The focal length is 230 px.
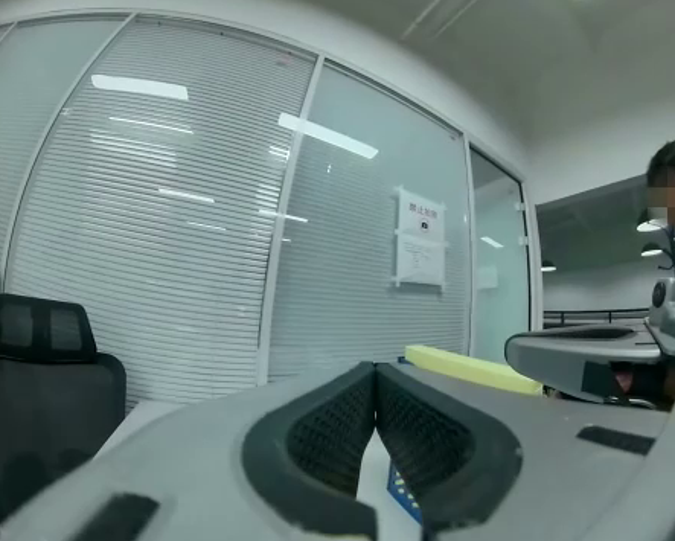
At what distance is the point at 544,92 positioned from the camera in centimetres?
146.1

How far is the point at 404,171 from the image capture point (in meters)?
1.108

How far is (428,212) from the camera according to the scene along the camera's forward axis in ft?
3.696

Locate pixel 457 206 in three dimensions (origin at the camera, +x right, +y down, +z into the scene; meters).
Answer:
(0.732, -0.390, 1.245)

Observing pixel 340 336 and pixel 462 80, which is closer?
pixel 340 336

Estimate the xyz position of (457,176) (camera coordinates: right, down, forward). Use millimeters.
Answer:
(769, -612, 1277)

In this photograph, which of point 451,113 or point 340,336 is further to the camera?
point 451,113

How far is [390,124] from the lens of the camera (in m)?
1.111

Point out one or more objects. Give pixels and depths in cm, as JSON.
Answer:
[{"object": "folder", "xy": [473, 368], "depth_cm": 27.4}]

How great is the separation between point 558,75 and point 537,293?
243.2 cm

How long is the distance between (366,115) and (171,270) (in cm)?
113.9

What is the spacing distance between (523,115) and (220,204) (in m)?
3.114

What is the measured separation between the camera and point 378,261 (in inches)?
39.65

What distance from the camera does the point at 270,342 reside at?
81.9 centimetres

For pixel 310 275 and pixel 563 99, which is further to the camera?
pixel 563 99

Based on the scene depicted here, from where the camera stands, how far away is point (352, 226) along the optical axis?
0.974m

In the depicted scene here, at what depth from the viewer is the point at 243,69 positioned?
822 millimetres

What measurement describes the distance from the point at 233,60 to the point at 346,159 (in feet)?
2.448
